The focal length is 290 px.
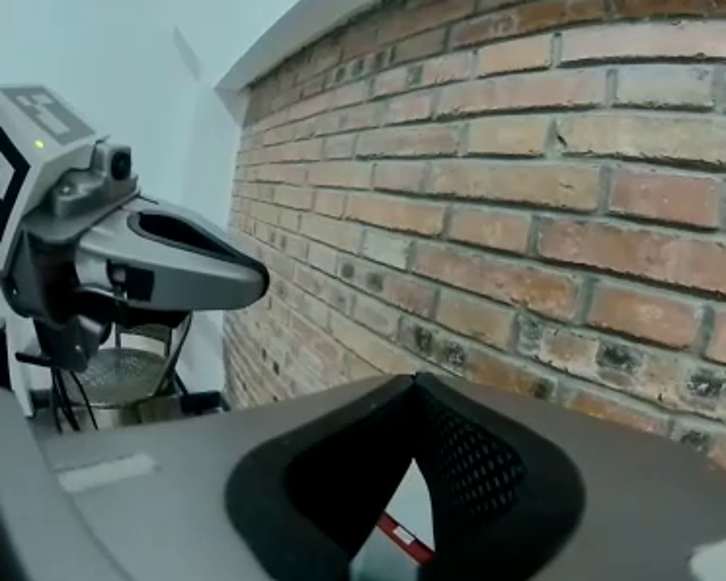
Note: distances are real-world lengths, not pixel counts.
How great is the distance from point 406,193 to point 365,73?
0.29 metres

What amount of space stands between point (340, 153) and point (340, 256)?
21.2cm

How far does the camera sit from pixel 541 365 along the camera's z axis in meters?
0.30

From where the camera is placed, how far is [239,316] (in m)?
1.10

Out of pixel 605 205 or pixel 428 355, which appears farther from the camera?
pixel 428 355

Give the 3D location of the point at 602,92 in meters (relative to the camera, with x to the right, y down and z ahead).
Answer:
(0.249, -0.203, 0.201)

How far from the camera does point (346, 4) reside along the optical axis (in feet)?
1.38

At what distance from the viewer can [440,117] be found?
37.2 centimetres

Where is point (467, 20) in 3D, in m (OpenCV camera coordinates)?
(0.143, -0.401, 0.306)

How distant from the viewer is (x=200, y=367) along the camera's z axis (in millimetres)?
1330

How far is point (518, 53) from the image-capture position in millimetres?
262

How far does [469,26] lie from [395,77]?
0.16 m

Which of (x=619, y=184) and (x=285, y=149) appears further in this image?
(x=285, y=149)

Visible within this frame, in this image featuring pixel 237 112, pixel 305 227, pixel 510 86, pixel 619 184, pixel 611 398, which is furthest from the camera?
pixel 237 112

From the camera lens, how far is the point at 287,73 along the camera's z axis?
77.7cm

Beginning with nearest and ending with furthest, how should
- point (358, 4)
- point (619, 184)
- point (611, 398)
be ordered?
point (619, 184)
point (611, 398)
point (358, 4)

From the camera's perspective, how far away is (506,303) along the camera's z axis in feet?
1.07

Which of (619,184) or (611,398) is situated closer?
(619,184)

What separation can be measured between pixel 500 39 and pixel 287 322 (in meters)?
0.74

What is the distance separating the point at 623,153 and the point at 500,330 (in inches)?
9.62

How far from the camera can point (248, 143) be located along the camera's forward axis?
1.02 meters

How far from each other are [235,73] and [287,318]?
84.7 cm

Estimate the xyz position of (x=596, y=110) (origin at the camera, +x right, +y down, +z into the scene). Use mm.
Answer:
(243, -184, 210)
